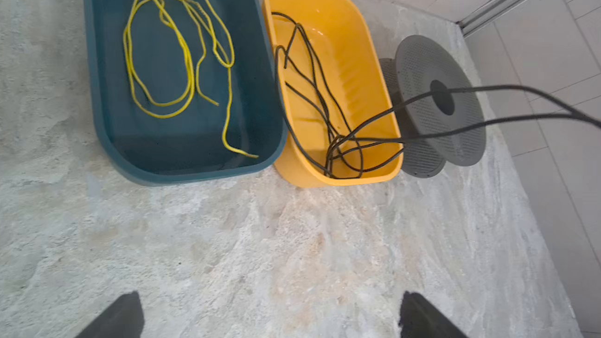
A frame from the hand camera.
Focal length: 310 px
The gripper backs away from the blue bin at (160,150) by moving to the right.
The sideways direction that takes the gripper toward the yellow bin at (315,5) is right.
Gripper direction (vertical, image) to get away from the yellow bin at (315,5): down.
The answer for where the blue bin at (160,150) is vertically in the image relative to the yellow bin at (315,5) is down.
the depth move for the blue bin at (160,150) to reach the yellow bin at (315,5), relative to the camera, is farther
